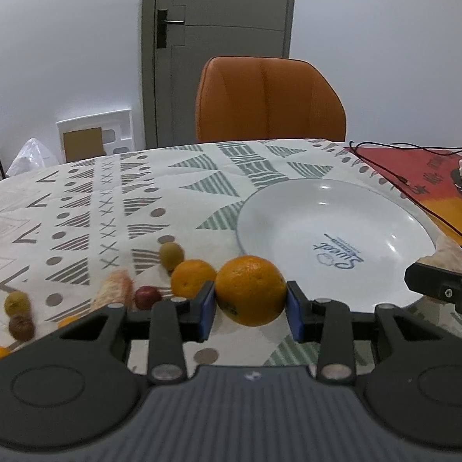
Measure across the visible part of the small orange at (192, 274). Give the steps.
True size ≈ 3.7 cm
Opposite edges: (172, 293), (207, 262)
Size in the image = √((207 − 172)² + (293 − 262)²) = 47 px
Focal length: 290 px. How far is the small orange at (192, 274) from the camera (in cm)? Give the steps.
Depth = focal length × true size ÷ size in the image = 290 × 3.7 ÷ 47 = 22.8 cm
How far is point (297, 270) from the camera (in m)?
0.27
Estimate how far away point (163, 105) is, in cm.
154.9
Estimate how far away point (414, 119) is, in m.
0.91
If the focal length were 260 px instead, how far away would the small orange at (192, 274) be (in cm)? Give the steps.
Depth = focal length × true size ÷ size in the image = 260 × 3.7 ÷ 47 = 20.5 cm
